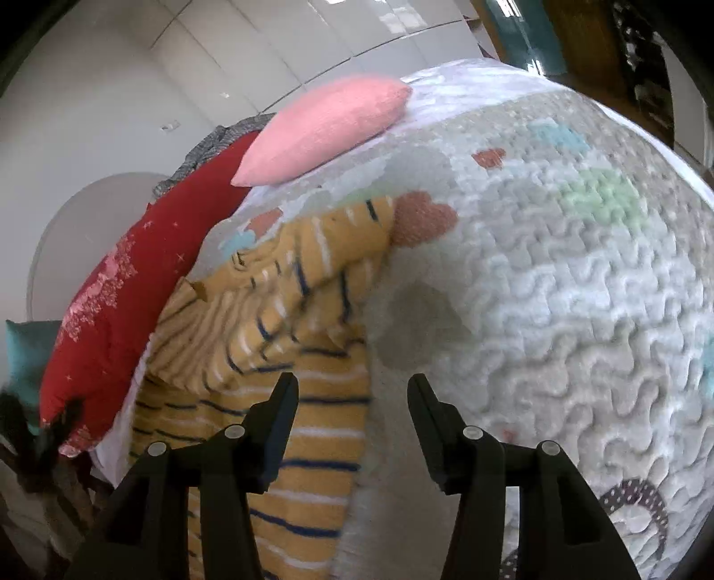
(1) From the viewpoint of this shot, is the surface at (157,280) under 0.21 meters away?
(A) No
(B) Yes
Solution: (A) No
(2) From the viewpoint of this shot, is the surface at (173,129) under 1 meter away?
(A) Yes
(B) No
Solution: (B) No
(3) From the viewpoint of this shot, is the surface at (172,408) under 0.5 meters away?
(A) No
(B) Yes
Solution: (B) Yes
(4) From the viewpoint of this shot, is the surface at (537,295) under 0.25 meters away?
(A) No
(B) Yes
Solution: (B) Yes
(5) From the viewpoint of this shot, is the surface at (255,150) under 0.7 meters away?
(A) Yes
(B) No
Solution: (A) Yes
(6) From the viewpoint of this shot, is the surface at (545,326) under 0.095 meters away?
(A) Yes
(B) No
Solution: (B) No
